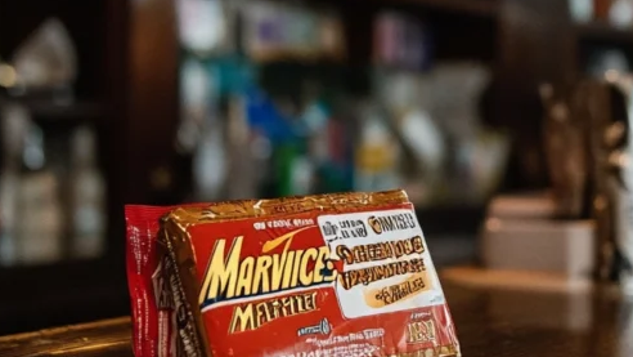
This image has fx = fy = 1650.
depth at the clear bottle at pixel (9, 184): 2.71 metres.
